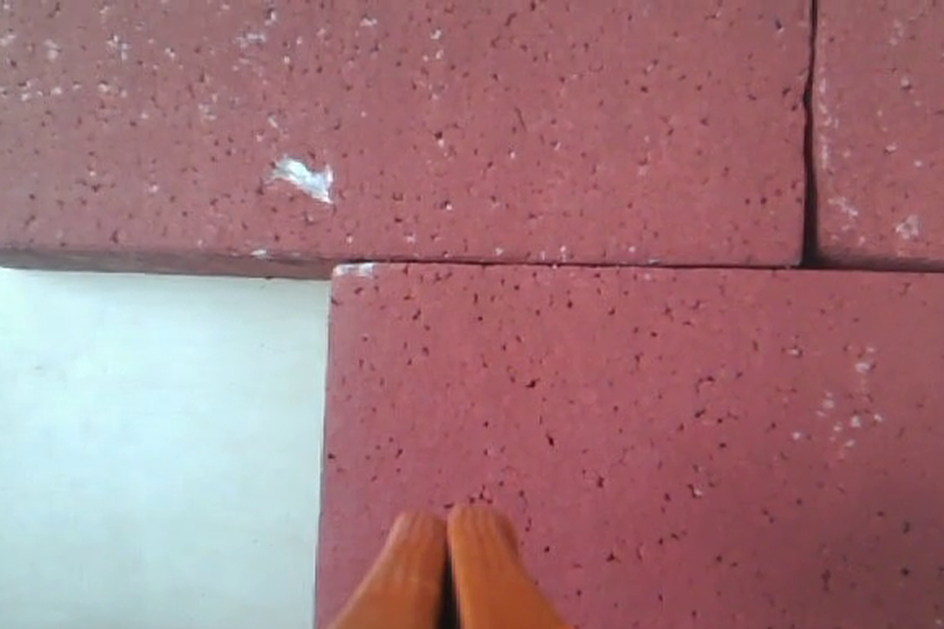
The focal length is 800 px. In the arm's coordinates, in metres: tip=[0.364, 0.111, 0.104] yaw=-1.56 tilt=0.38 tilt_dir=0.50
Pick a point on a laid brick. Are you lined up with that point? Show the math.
Laid brick: pixel (728, 455)
Spot straight below the gripper: (503, 484)
Error right in the picture ≈ 0.052 m
Error up in the picture ≈ 0.008 m
Picture right, in the arm's axes = (cos(yaw), sin(yaw)) = (cos(-1.56), sin(-1.56)) = (0.011, -1.000)
Picture up, in the arm's axes = (-sin(yaw), cos(yaw)) = (1.000, 0.011)
Move = error right * picture right + error up * picture up = 0.052 * (0.011, -1.000) + 0.008 * (1.000, 0.011) = (0.009, -0.052) m
Target = tip + move = (0.364, 0.111) + (0.009, -0.052) = (0.373, 0.059) m
Length of the move = sqrt(0.009^2 + (-0.052)^2) = 0.053 m
Lined up (within 0.02 m)? 0.053 >= 0.02, so no
